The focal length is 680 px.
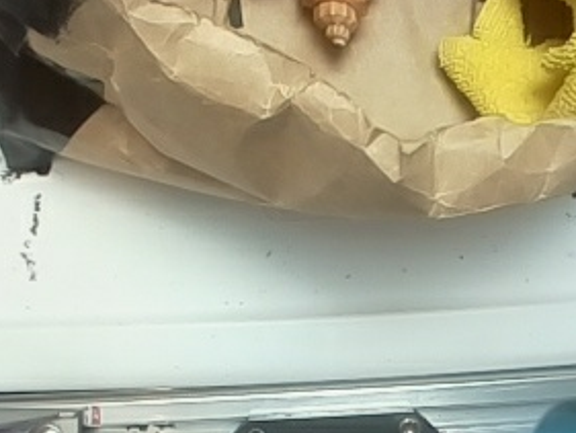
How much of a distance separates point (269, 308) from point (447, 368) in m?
0.07

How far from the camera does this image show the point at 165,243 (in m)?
0.27

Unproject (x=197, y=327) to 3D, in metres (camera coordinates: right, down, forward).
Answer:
(-0.036, 0.044, 0.269)

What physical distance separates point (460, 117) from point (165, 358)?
160 mm

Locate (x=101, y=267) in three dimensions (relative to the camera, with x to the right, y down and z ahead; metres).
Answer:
(-0.075, 0.021, 0.270)

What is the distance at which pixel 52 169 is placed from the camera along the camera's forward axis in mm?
272

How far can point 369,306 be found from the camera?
0.27m

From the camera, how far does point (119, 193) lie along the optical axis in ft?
0.89

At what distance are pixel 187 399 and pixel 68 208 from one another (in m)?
0.09

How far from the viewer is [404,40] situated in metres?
0.30

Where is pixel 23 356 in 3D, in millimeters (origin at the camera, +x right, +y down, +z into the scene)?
(-106, 56, 266)

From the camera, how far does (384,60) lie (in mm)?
295

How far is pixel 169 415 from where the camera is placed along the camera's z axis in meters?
0.27

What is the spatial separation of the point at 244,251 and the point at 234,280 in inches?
0.48

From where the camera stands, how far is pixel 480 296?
0.28m

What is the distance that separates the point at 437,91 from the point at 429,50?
0.73 inches

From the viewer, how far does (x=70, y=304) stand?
0.27 metres

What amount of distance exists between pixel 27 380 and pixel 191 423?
6.8 centimetres
